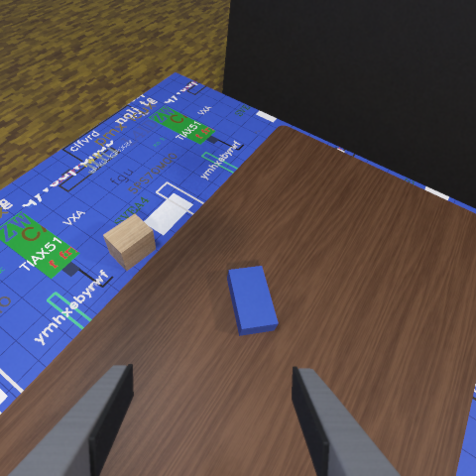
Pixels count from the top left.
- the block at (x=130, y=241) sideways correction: Left 95 millimeters
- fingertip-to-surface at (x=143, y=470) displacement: Left 62 millimeters, then down 160 millimeters, then forward 129 millimeters
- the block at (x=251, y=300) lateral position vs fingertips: Right 35 millimeters
